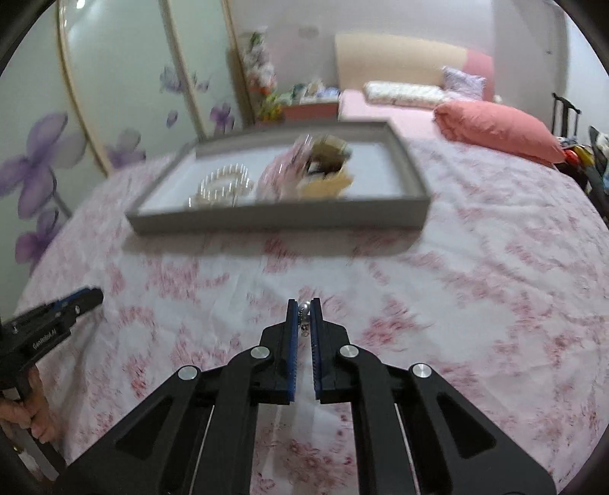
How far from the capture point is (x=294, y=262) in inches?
7.21

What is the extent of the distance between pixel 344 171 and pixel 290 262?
0.11 metres

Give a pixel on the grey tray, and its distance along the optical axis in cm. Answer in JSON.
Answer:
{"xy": [282, 218], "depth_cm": 19.7}

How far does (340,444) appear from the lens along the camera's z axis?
0.302 feet

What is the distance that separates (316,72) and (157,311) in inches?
85.36

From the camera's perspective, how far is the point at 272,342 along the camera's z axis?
0.289ft

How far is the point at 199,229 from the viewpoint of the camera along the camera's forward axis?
21.9 cm

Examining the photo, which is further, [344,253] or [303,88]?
[303,88]

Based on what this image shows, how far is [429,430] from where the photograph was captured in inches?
1.66

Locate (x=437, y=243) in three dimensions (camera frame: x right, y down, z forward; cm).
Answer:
(11.2, -0.3, 17.5)

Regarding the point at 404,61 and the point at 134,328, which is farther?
the point at 404,61

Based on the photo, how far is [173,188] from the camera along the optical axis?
0.996 ft

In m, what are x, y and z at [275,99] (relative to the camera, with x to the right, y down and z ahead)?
(-0.251, -1.267, 1.715)

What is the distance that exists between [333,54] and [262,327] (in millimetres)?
2169

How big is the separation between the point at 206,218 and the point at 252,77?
200.8cm

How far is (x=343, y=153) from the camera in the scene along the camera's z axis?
0.750ft

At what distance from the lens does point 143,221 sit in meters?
0.22

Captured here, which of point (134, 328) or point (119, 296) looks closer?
point (134, 328)
